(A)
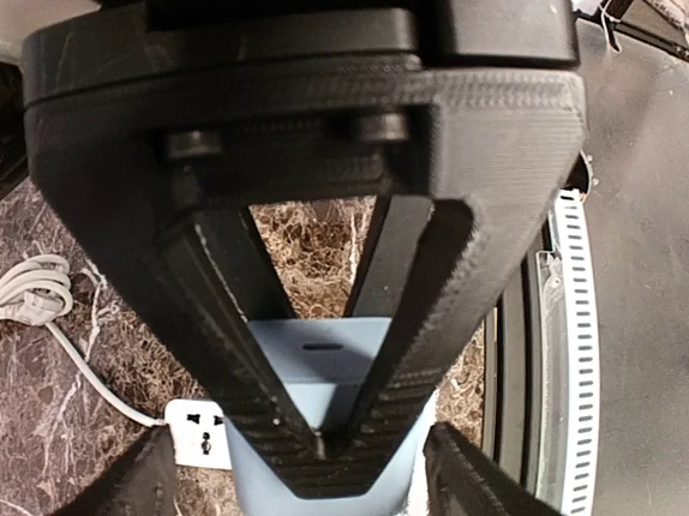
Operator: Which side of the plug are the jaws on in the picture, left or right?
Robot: right
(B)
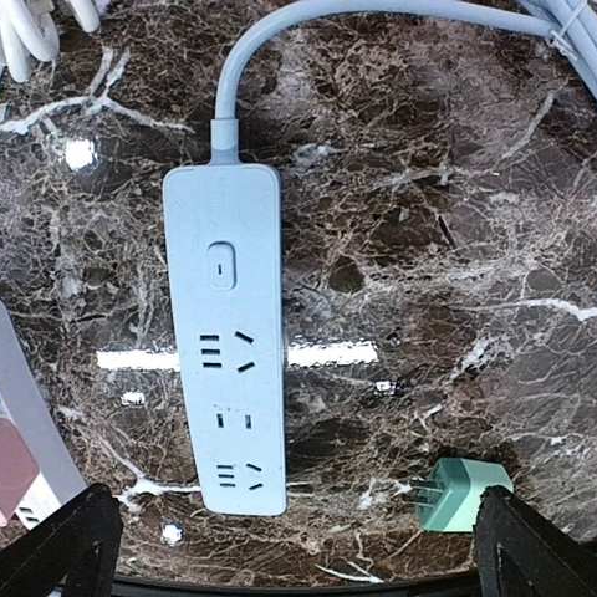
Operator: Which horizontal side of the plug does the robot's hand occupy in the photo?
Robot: left
